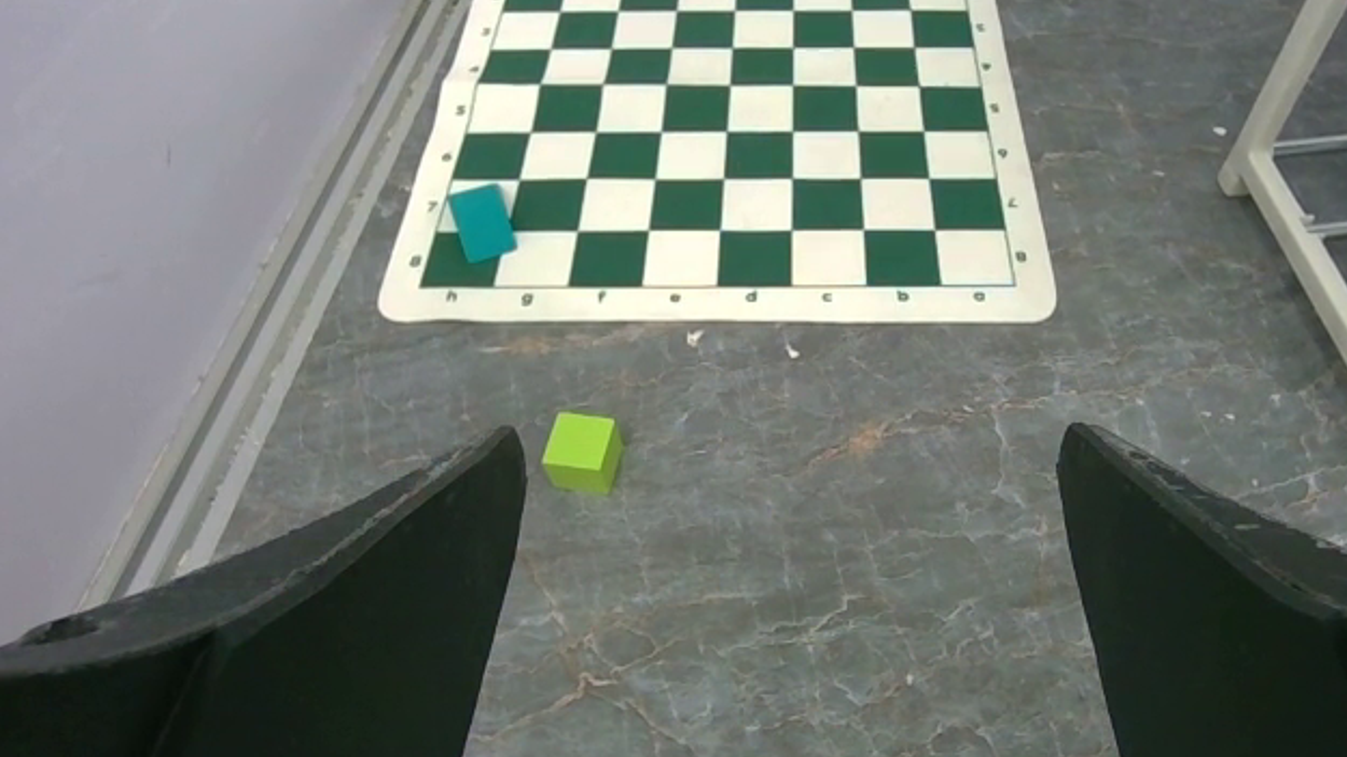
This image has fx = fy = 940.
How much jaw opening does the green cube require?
About 0.032 m
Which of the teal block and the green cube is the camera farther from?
The teal block
